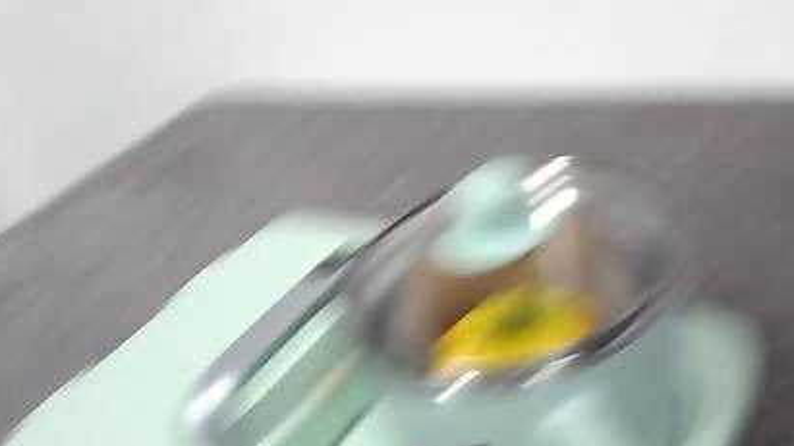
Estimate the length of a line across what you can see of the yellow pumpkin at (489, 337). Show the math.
Real span ≈ 8.5 cm
Opposite edges: (432, 359), (591, 300)
Apparent span = √((591 - 432)² + (359 - 300)²) = 170 px
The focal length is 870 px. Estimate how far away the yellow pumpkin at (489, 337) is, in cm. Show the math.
Distance from the camera = focal length · real span / apparent span = 870 · 8.5 / 170 = 43.5 cm
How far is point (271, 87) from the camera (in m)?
1.107
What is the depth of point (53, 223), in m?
0.943
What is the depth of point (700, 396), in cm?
42.7
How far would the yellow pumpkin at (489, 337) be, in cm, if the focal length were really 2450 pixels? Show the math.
Distance from the camera = focal length · real span / apparent span = 2450 · 8.5 / 170 = 122.5 cm
